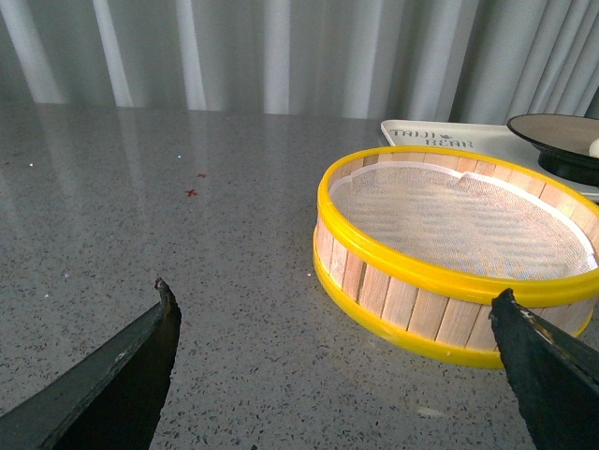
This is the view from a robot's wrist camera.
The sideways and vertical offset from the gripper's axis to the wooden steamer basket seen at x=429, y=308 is 6.8 cm to the right and 8.0 cm down.
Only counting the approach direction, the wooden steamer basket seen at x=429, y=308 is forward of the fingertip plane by 9.0 cm.
